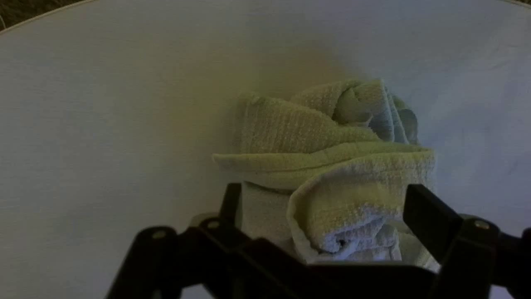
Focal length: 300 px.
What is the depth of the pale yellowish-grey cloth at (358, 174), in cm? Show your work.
Actual size ≈ 13.8 cm
Edges: (239, 175), (433, 174)
Apparent size = √((433 - 239)² + (175 - 174)²) = 194 px
Distance from the camera = focal length × actual size / apparent size = 300 × 13.8 / 194 = 21.3 cm
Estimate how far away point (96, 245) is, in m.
0.300
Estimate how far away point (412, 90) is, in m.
0.250
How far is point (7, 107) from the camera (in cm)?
27.2
